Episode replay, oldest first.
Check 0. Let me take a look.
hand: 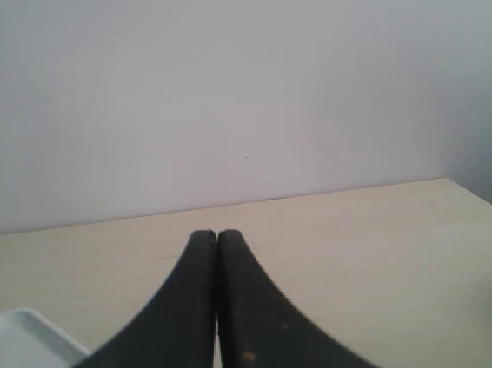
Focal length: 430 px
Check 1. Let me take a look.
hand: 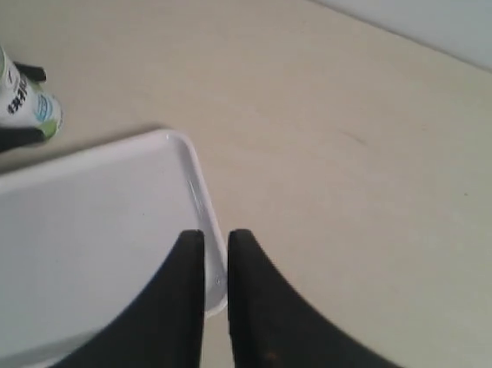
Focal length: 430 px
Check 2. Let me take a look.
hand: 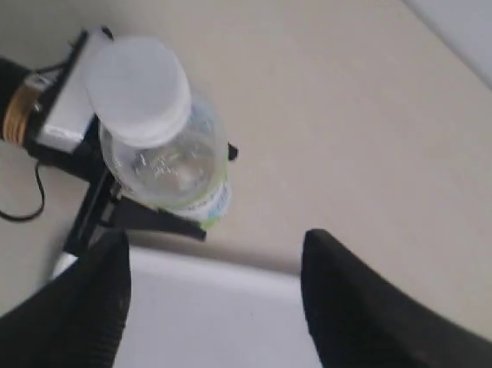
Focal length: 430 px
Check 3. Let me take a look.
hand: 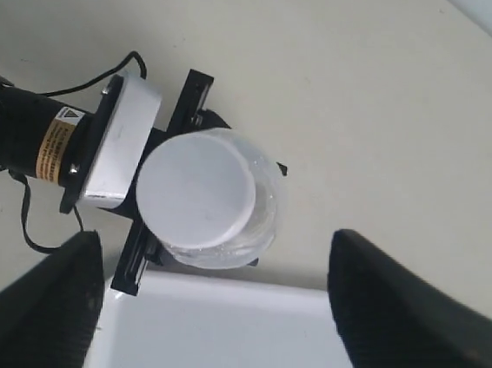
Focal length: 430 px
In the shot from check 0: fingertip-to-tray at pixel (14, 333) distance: 448 mm
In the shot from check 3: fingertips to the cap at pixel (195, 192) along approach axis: 25 mm
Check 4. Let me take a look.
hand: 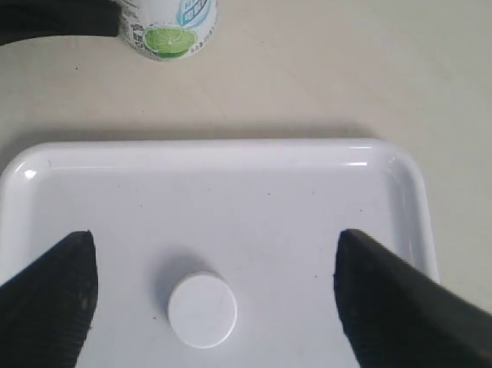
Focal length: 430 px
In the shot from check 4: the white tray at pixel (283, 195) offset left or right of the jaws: Right 46 mm
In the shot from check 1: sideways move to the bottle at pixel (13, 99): Left 165 mm
